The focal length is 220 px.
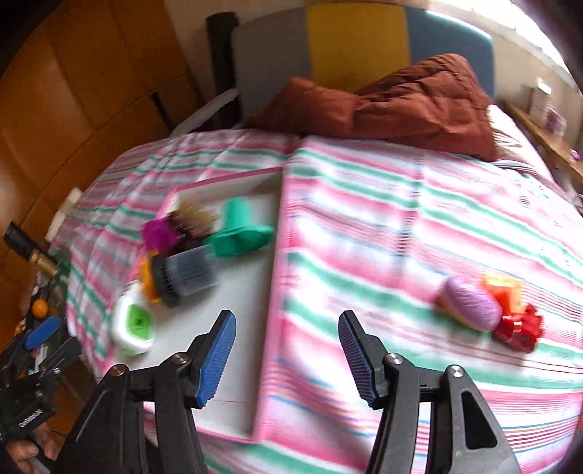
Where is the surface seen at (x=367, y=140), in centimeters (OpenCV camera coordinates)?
(14.1, -20.1, 33.7)

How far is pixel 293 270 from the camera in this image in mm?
215

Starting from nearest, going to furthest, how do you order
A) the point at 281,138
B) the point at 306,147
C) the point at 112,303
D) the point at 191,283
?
the point at 191,283 → the point at 112,303 → the point at 306,147 → the point at 281,138

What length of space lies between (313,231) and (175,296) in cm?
16.2

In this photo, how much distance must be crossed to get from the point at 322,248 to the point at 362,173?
0.474 feet

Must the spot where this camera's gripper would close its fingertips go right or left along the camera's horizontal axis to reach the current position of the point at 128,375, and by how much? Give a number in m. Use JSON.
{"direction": "left", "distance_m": 0.062}

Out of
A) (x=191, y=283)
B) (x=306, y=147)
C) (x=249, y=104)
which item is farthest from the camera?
(x=249, y=104)

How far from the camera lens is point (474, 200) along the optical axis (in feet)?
0.77

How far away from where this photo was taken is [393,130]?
0.996ft

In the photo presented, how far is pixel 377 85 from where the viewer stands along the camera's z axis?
1.423ft

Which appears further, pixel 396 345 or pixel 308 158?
pixel 308 158

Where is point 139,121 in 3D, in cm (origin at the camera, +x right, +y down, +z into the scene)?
(-78.1, -71.1, 84.1)

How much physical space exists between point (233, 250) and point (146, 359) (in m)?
0.16

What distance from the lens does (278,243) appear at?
20.9 cm

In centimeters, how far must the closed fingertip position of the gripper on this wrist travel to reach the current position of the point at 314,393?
7.7

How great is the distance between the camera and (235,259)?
0.25 metres

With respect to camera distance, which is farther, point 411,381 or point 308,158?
point 308,158

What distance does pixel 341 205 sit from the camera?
267 millimetres

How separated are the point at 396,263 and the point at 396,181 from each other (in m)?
0.13

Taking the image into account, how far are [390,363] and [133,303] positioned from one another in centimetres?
23.6

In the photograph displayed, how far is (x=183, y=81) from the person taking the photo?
3.211ft

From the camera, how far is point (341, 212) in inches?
10.27

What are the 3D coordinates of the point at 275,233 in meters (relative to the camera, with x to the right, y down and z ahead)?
(-0.012, -0.025, 0.254)

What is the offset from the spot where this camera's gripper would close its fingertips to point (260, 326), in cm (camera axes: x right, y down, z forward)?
(-2.5, 2.9, 6.9)

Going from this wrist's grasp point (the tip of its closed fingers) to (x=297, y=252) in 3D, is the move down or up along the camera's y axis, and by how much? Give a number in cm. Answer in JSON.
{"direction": "up", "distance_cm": 4.0}

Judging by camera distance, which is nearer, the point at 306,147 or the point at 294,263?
the point at 294,263

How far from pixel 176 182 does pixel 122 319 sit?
301 millimetres
